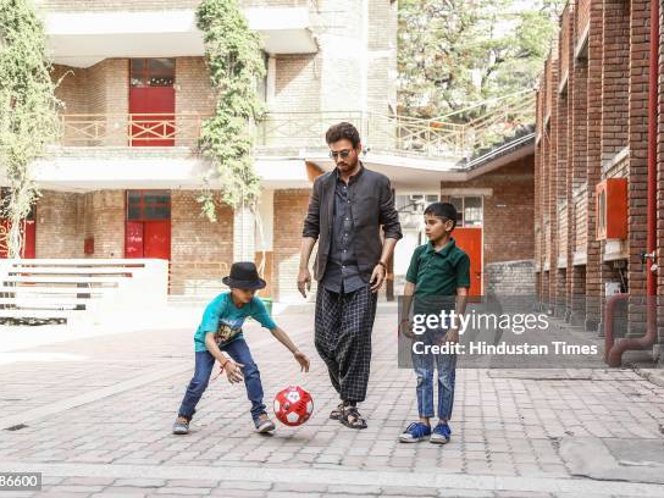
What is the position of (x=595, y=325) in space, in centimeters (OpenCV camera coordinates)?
(377, 109, 1406)

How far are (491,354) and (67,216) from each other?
2478 cm

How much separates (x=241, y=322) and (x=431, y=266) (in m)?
1.26

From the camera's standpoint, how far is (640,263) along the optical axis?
10918 mm

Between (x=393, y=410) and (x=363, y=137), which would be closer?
(x=393, y=410)

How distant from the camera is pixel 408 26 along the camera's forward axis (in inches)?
1568

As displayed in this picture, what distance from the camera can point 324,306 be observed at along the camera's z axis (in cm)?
658

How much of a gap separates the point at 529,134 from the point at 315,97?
6.32 m

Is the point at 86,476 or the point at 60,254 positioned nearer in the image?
the point at 86,476

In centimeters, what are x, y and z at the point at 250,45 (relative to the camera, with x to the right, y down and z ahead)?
(-212, -530, 2559)

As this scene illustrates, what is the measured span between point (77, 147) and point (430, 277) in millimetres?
23439

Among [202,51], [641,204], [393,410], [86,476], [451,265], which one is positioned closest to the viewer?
[86,476]

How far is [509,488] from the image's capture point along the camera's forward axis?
4685mm

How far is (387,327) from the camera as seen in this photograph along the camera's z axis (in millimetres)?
18611

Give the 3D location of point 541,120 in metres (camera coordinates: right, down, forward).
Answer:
(5.53, -3.40, 25.93)

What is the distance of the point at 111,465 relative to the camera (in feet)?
17.2

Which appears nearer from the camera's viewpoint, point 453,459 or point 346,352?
point 453,459

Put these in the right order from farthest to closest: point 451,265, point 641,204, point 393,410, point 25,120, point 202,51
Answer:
point 202,51 → point 25,120 → point 641,204 → point 393,410 → point 451,265

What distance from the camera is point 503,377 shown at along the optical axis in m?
9.77

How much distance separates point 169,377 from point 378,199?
411 centimetres

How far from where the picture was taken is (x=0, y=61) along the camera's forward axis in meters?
23.6

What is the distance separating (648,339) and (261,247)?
1925 centimetres

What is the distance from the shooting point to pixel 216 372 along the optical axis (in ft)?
33.9
